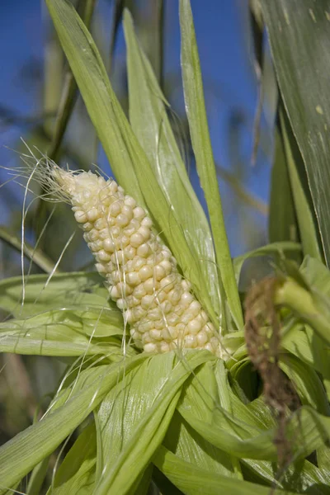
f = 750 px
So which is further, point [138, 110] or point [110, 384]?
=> Point [138, 110] is more distant.
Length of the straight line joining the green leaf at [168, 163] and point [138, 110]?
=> Just about 3.9 centimeters.
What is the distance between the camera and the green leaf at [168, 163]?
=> It's about 42.7 centimeters away.
